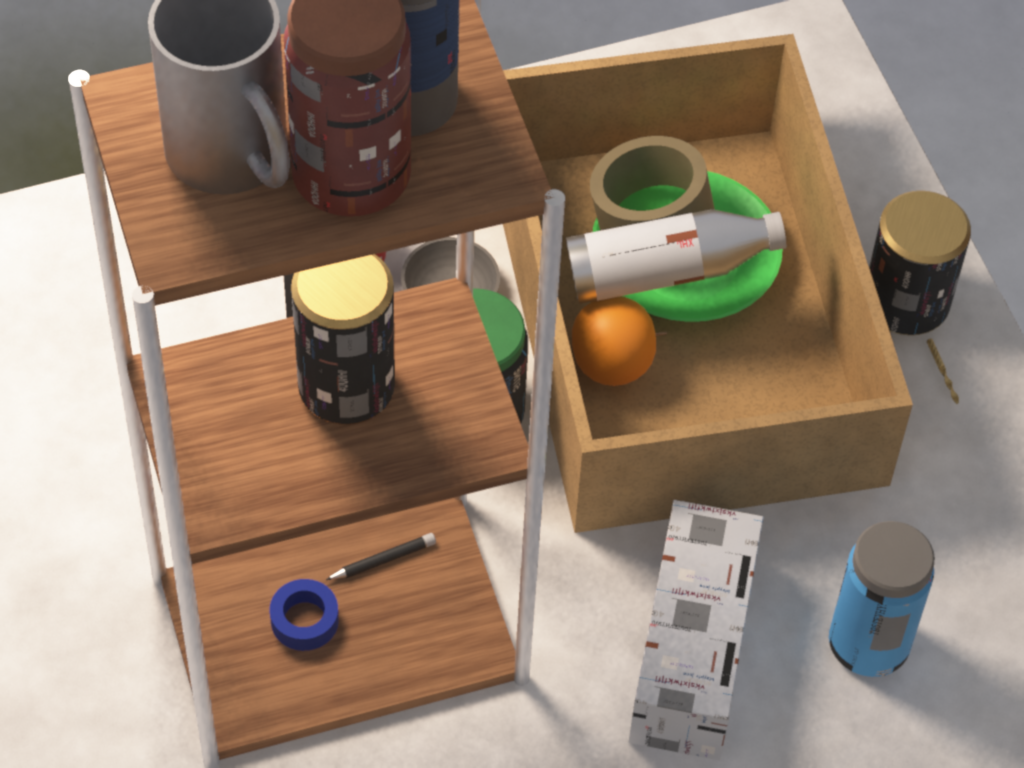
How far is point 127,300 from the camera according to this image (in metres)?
2.255

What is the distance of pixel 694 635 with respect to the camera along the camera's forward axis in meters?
2.017

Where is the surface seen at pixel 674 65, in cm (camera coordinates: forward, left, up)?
(227.0, -13.7, 26.8)

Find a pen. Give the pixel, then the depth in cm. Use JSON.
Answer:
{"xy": [384, 557], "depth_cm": 210.0}

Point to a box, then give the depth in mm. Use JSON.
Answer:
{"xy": [696, 630], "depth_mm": 2019}

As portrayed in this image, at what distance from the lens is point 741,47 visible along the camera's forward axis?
7.449ft

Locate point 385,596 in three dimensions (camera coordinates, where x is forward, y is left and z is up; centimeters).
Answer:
(209.1, 9.8, -16.5)

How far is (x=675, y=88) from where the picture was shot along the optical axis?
2.296 m

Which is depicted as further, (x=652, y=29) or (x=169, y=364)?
(x=652, y=29)

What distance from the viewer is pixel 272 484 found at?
1.798 meters

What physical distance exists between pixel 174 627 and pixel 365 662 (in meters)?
0.151

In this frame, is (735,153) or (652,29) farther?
(652,29)

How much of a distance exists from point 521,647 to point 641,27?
156.3cm

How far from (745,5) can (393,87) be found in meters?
2.043

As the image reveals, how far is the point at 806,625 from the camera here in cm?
210.3

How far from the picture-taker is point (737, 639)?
2.016 meters

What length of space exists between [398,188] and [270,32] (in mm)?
115

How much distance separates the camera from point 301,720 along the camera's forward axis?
203.0cm

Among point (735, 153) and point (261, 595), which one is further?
point (735, 153)
